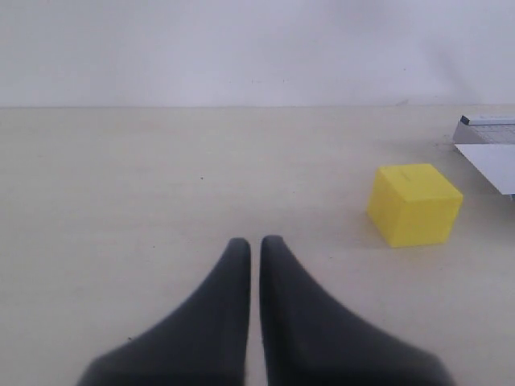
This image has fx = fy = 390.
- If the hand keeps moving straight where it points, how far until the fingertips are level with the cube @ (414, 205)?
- Approximately 23.2 centimetres.
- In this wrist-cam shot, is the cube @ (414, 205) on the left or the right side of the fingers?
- Right.
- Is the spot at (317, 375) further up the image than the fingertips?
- No.
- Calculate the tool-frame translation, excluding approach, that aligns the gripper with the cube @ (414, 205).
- Right 14.3 centimetres, down 8.2 centimetres.
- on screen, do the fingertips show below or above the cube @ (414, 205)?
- Below.
